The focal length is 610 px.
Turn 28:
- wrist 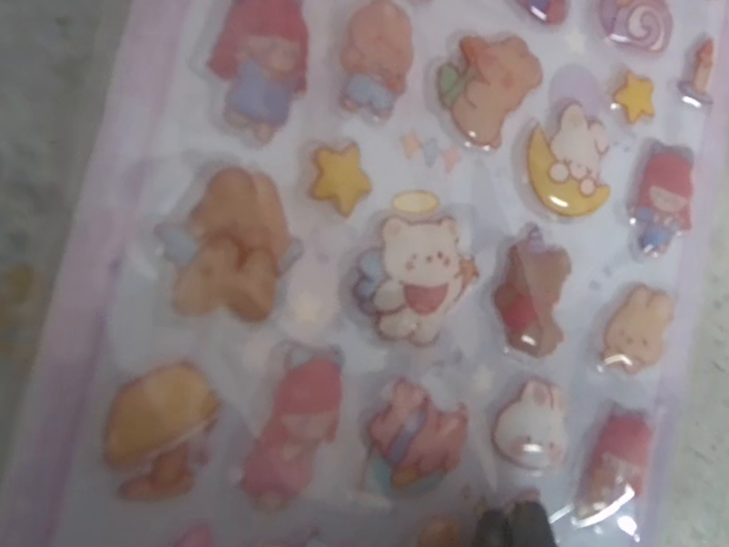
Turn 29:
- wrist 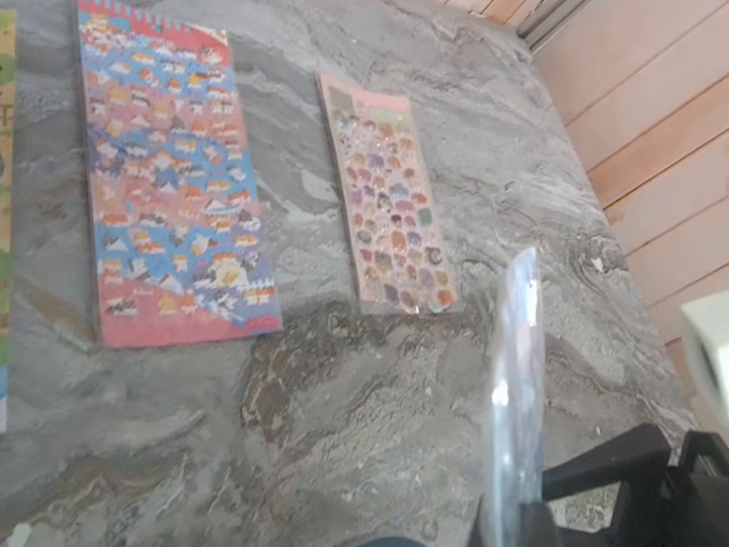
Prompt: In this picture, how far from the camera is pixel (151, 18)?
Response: 44.2 cm.

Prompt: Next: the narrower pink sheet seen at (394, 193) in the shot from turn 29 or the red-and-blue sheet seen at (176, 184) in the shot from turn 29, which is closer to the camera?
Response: The red-and-blue sheet.

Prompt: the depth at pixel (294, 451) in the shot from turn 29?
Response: 38.5 cm.

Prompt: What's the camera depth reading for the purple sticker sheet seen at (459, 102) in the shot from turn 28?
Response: 8.9 cm.

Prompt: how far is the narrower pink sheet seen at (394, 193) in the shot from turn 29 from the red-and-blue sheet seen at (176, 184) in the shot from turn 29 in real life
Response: 17.0 cm.

